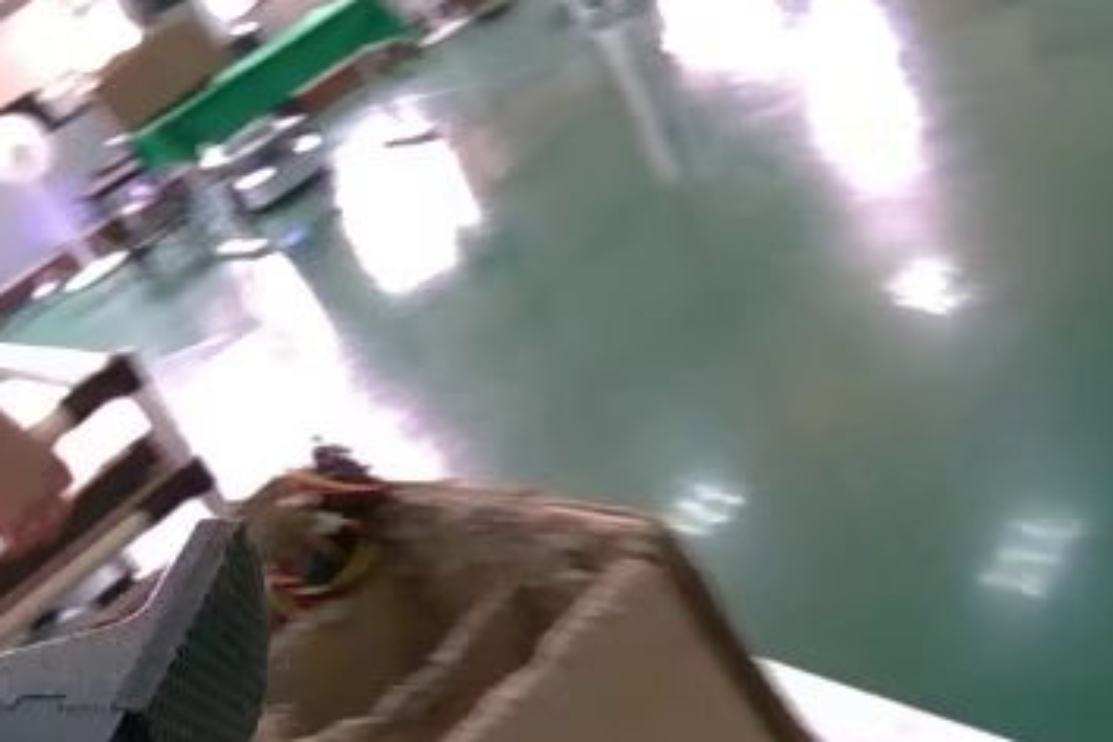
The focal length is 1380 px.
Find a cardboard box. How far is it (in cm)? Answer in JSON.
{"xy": [174, 61], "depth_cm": 568.5}
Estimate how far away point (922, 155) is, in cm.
335.8
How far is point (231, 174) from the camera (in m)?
6.501
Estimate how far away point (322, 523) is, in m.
0.499
